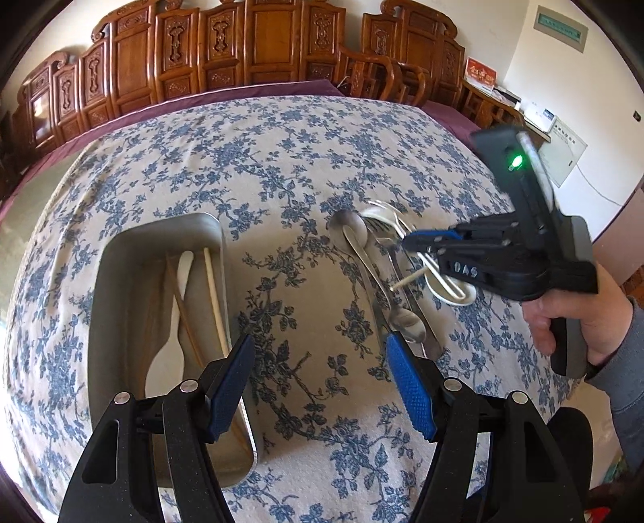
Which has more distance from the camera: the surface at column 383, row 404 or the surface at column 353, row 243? The surface at column 353, row 243.
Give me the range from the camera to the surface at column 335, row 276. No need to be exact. 239mm.
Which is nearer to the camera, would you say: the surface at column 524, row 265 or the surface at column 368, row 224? The surface at column 524, row 265.
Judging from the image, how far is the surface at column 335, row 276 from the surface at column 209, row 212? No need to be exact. 167mm.
